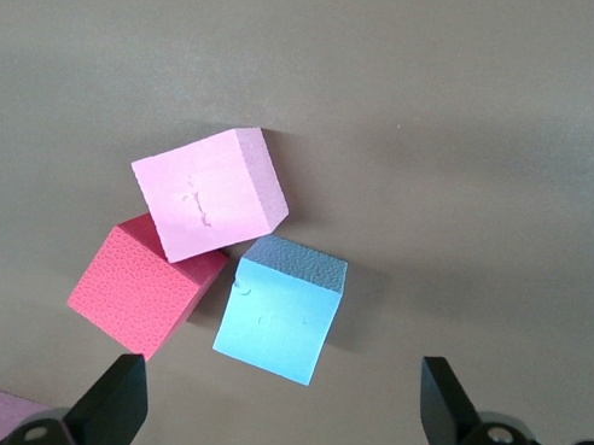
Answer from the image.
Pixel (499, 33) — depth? 27.1 centimetres or so.
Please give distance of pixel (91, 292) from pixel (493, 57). Approximately 27.6 centimetres.
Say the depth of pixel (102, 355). About 35.5 centimetres from the camera.
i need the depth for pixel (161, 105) It's roughly 30.9 centimetres from the lens.
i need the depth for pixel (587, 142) 27.6 centimetres from the camera.
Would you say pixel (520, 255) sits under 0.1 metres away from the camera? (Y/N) N
